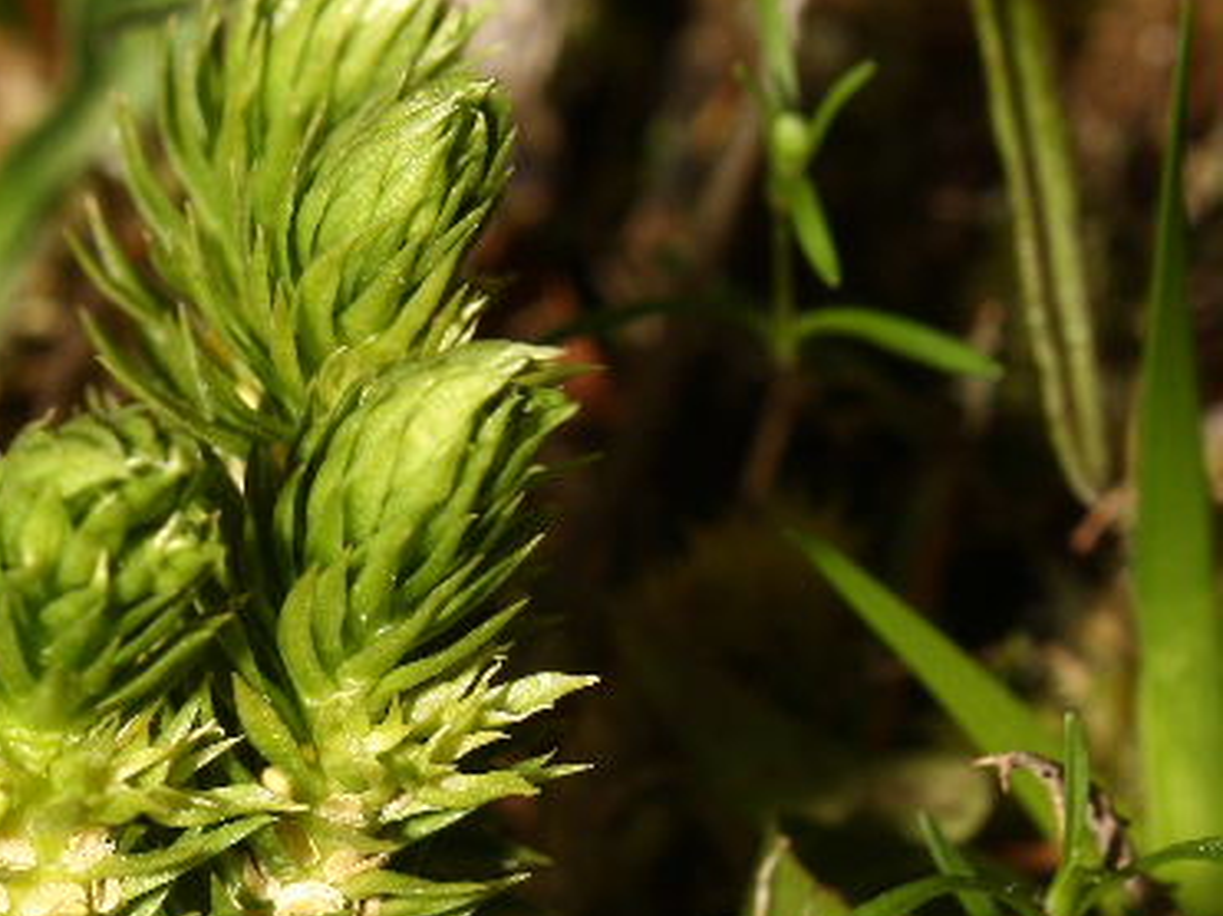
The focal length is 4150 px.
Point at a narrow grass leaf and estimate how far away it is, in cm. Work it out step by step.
Location: (947, 677)
Opposite edges: (809, 535), (1059, 825)
Size in pixels = sqrt((1059 - 809)^2 + (825 - 535)^2) = 383 px
True size: about 1.5 cm
Depth = focal length * true size / size in pixels = 4150 * 1.5 / 383 = 16.3 cm
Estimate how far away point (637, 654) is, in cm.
19.0
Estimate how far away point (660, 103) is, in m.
0.22
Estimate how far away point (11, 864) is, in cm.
14.4
